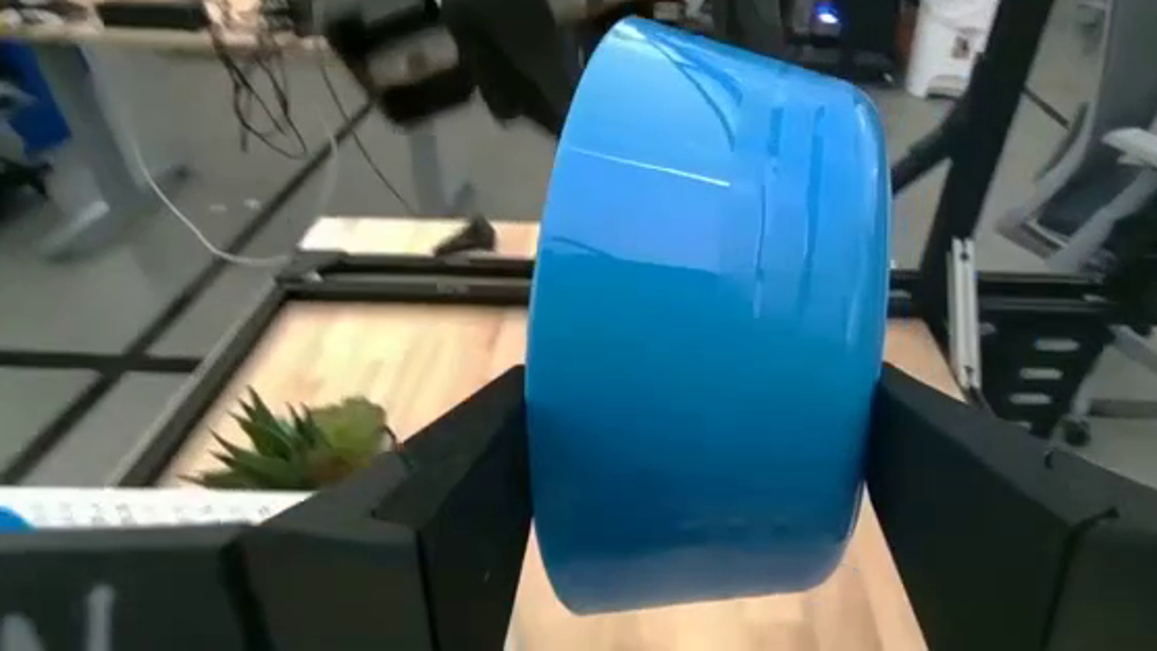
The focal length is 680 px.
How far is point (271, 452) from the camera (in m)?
0.463
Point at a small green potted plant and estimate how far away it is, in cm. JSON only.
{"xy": [315, 444], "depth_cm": 47.8}
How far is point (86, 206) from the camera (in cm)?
281.8
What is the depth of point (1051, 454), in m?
0.074
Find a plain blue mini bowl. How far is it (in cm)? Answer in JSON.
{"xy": [708, 298], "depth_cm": 8.9}
